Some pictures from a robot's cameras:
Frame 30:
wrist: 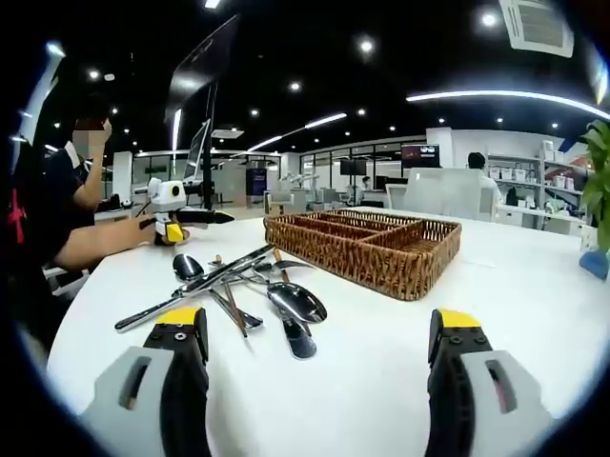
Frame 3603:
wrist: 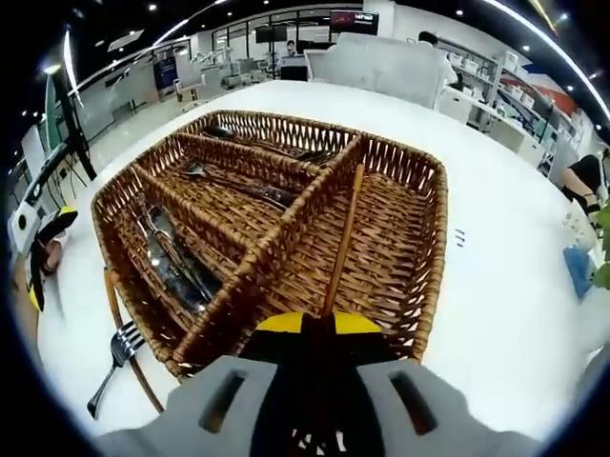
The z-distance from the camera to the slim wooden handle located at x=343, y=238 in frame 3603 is 16.6 cm.
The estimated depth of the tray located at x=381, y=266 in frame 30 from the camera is 21.3 cm.
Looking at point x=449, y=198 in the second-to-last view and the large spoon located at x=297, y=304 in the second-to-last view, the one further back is point x=449, y=198 in the second-to-last view.
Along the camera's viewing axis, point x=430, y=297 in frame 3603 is 9.2 cm out.
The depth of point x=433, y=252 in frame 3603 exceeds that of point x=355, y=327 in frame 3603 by 2.6 cm.
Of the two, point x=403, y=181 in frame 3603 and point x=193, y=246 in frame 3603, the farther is point x=403, y=181 in frame 3603.
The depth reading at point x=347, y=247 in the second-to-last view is 25.0 cm.
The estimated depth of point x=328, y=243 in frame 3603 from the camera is 16.7 cm.
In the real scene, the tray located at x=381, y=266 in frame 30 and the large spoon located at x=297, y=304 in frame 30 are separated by 10.0 cm, point to point.
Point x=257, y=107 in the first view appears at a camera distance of 385.1 cm.
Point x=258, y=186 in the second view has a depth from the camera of 20.5 cm.
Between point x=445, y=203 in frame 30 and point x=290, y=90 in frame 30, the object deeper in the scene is point x=290, y=90 in frame 30.
